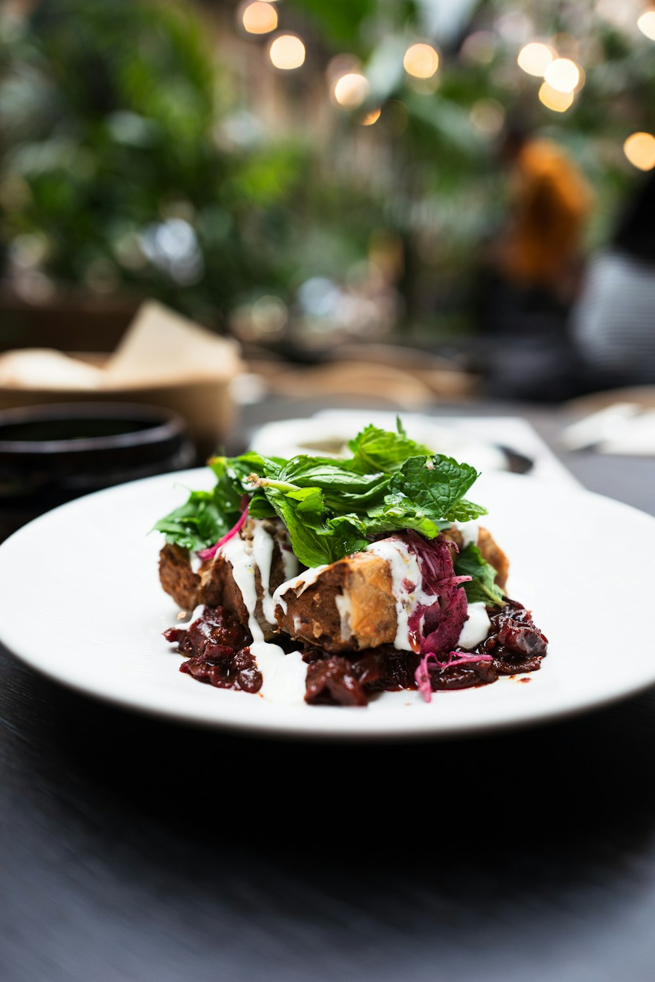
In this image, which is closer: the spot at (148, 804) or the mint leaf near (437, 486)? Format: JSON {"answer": "spot at (148, 804)"}
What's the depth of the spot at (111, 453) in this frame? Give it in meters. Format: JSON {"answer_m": 0.577}
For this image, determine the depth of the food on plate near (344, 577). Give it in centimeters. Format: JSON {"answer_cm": 40.2}
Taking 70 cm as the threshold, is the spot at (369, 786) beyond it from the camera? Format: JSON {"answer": false}
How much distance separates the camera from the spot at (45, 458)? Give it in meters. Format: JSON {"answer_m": 0.554}
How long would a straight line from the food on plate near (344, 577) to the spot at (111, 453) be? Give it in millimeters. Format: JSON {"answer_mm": 213}
